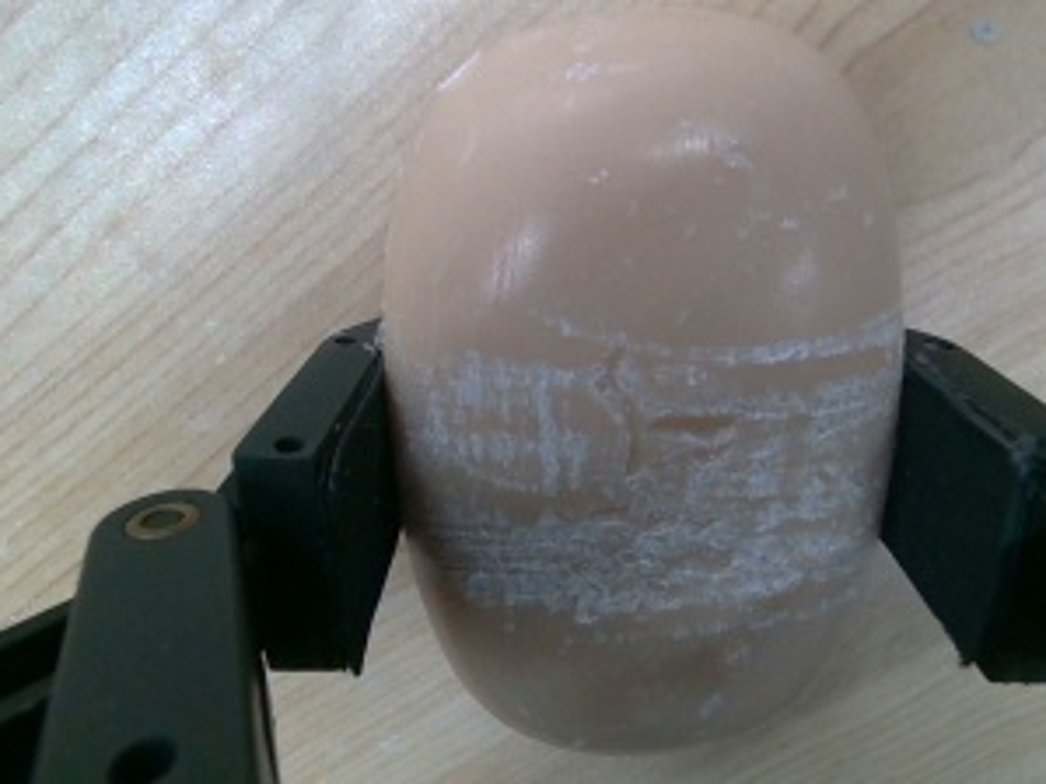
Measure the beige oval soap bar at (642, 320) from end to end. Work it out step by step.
True span ≈ 7.3 cm
Edges: (609, 20), (689, 740)
Span in pixels = √((689 - 609)² + (740 - 20)²) = 724 px
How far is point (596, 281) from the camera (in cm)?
6.5
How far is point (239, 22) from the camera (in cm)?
9.0
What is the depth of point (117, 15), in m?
0.090
